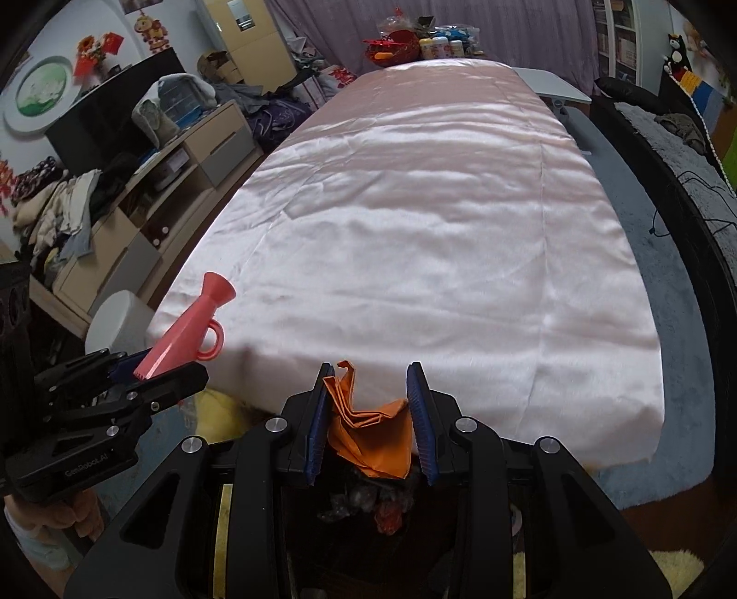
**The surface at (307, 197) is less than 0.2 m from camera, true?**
Nope.

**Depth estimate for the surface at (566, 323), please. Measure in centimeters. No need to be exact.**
~16 cm.

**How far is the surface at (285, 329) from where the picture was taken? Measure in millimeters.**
~222 mm.

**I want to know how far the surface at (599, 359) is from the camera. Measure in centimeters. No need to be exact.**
~13 cm.

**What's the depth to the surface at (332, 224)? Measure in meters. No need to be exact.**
~0.28 m.

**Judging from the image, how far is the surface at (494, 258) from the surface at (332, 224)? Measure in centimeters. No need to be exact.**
~16 cm.

